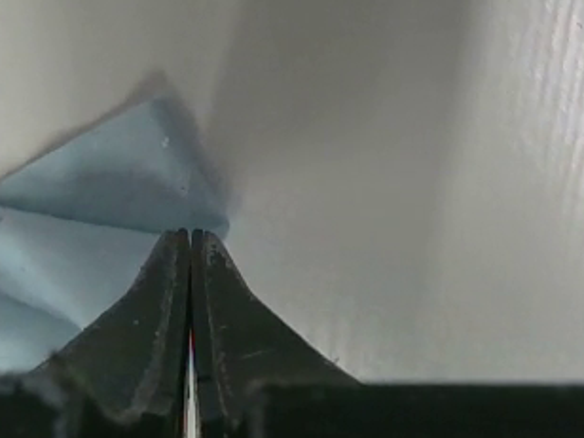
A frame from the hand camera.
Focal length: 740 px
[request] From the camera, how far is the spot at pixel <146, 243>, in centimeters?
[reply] Approx. 16.5 centimeters
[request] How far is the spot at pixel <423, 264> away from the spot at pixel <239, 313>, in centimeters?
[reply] Approx. 6.4 centimeters
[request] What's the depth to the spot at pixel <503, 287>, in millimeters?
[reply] Approx. 153 millimeters
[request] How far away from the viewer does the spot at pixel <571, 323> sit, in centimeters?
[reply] Approx. 15.3 centimeters
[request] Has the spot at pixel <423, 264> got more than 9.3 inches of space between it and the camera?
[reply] Nope
